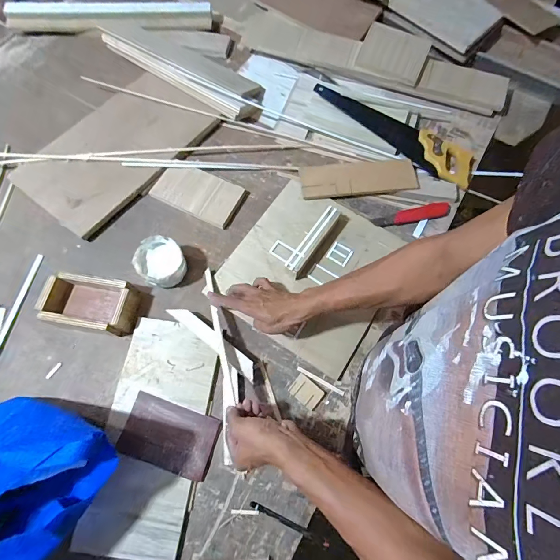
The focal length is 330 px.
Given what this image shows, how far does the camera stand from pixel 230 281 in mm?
654

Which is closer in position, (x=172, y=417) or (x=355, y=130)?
(x=172, y=417)

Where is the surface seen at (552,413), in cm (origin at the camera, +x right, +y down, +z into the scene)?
(15.9, 7.7, 18.1)

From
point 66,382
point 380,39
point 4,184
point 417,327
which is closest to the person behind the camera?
point 417,327

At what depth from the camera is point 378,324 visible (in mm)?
643

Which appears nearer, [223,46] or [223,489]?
[223,489]

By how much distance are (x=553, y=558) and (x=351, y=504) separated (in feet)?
0.793

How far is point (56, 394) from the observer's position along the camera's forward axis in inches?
22.95

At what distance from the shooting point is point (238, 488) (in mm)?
539

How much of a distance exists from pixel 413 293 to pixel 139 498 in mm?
534

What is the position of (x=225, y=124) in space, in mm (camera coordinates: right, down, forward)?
(-127, -370, 800)

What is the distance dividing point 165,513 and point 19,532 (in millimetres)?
189

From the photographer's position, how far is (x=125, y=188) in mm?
729

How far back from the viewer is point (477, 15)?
85.7 cm

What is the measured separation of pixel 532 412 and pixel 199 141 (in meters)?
0.774

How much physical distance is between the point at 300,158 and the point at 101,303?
1.745ft

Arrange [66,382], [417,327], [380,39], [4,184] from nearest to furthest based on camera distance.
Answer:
1. [417,327]
2. [66,382]
3. [4,184]
4. [380,39]

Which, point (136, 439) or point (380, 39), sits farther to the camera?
point (380, 39)

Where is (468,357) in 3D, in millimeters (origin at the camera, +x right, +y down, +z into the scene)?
(154, 64, 260)

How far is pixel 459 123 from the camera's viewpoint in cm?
82.4

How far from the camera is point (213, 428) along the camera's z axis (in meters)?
0.557

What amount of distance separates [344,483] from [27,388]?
55.5 centimetres

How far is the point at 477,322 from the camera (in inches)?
9.98
